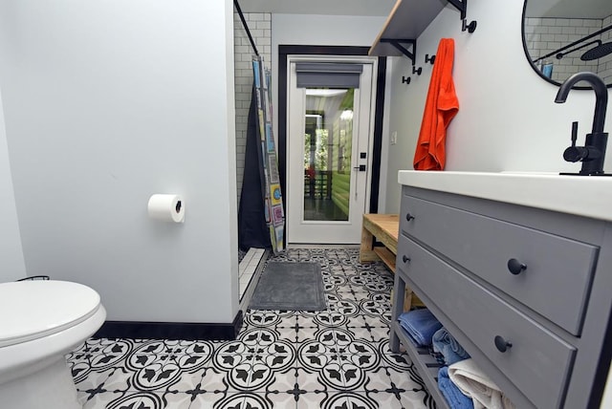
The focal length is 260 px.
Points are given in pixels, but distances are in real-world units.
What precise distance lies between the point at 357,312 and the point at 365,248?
32.5 inches

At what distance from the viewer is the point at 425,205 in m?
0.94

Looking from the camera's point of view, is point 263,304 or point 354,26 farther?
point 354,26

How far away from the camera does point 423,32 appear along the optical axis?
1841mm

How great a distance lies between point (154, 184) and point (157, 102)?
35cm

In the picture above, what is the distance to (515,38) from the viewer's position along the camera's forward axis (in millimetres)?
1098

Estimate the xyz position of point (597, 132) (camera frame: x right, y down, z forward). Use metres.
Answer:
(0.71, -0.18, 0.64)

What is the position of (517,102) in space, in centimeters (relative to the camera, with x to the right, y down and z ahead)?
(88, -42, 109)

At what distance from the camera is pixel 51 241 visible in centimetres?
122

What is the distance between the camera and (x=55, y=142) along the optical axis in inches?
45.2

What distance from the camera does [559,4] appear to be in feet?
3.02

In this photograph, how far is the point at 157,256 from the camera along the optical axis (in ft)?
4.02

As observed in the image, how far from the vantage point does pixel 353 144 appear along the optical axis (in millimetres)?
2672

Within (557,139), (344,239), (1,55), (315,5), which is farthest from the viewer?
(344,239)

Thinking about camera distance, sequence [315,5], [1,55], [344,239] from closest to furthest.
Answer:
[1,55] → [315,5] → [344,239]

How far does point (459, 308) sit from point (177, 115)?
125 centimetres

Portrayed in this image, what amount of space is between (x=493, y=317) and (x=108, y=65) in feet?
5.25

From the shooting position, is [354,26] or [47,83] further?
[354,26]

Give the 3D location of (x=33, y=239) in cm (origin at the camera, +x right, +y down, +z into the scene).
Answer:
(-126, 16, 122)

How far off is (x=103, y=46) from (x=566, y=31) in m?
1.75

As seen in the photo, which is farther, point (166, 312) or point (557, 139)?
point (166, 312)

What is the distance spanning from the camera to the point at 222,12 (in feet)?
3.49

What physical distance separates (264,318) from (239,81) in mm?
1884
